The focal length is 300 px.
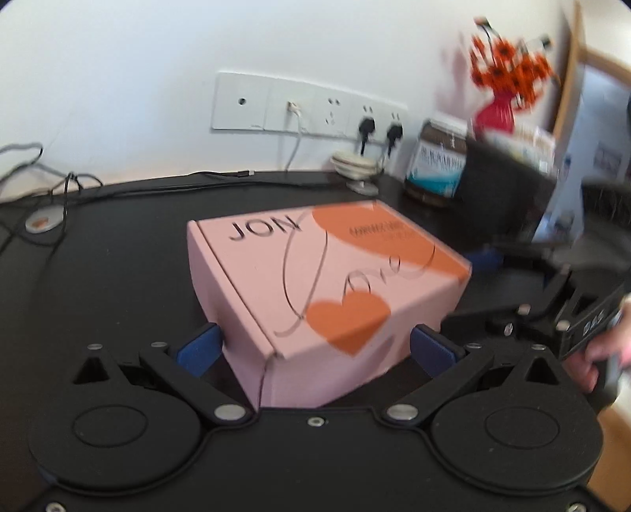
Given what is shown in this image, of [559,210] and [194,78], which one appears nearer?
[194,78]

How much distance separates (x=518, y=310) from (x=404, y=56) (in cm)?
58.6

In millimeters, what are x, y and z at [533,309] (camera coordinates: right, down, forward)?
(118, 29, 127)

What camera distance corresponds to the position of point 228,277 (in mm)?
137

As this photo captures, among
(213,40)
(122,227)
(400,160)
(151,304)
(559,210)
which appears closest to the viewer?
(151,304)

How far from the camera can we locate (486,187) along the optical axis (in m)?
0.488

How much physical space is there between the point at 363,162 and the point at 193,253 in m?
0.418

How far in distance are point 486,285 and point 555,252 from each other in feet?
0.436

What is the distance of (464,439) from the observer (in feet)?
0.148

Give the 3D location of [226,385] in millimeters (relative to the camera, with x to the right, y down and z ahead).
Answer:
(-51, 74, 154)

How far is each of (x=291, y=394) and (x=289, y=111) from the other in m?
0.442

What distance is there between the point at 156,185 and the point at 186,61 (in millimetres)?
184

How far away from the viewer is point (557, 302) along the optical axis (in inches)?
5.18

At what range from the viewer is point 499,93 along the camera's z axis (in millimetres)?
544

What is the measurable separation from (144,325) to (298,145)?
415 mm

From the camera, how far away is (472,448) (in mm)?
42

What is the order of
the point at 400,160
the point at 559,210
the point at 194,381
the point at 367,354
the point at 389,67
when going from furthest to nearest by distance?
1. the point at 559,210
2. the point at 400,160
3. the point at 389,67
4. the point at 367,354
5. the point at 194,381

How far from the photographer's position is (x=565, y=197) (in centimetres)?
305.3

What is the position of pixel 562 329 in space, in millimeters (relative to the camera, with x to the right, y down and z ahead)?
(131, 38, 113)

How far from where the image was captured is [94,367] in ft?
0.230

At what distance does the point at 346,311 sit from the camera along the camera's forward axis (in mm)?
132

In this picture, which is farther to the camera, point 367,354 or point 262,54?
point 262,54
